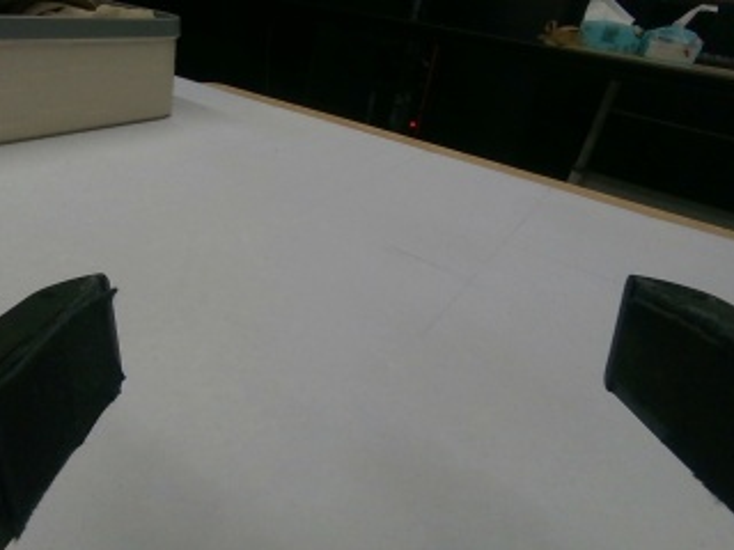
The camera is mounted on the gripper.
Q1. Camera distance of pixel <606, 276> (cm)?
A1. Close to 33.7 cm.

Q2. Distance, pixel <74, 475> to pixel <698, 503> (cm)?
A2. About 21.2 cm, straight-line.

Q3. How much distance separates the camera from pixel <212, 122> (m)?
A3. Pixel <212, 122> sits about 0.484 m away.

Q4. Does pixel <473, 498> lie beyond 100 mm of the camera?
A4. Yes

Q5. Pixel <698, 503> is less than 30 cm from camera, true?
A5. Yes

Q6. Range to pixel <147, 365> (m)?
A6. About 0.189 m from the camera.

